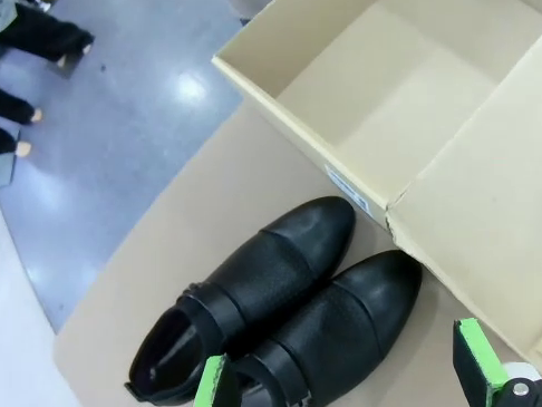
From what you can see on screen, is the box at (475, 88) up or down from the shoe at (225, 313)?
up
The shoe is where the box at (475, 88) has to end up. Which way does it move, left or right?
left
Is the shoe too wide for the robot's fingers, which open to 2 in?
yes
